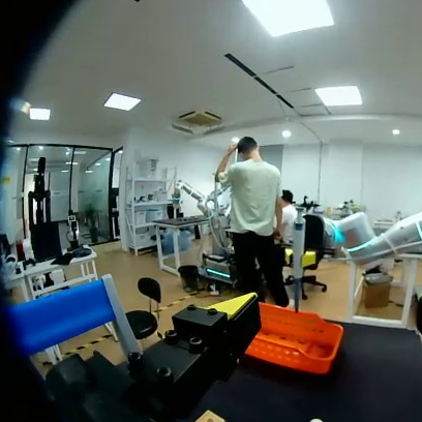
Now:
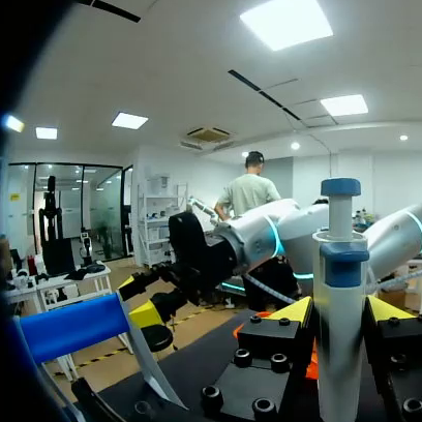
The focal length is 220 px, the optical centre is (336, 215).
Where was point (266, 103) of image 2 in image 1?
[260, 89]
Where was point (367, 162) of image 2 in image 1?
[357, 154]
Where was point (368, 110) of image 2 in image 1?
[362, 102]
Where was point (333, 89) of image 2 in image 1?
[329, 79]
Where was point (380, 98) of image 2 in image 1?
[374, 91]
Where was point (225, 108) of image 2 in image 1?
[219, 92]
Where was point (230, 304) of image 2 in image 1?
[214, 291]
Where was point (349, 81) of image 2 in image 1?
[345, 72]
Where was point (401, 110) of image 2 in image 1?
[396, 104]
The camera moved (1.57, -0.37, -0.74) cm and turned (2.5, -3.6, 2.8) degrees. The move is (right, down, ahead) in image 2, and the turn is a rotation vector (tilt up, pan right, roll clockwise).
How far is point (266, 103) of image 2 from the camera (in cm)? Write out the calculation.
Match in image 1: (260, 89)
Lens distortion: too large to triangulate
Estimated depth ≈ 269.9 cm
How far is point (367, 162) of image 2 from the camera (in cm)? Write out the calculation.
Match in image 1: (357, 154)
Lens distortion: small
Corrected for the turn = (357, 154) rotated by (-2.5, 3.6, -2.8) degrees = (368, 163)
Disparity in x = 368 - 367 = 1 px, too small to triangulate
Estimated depth ≈ 509.1 cm
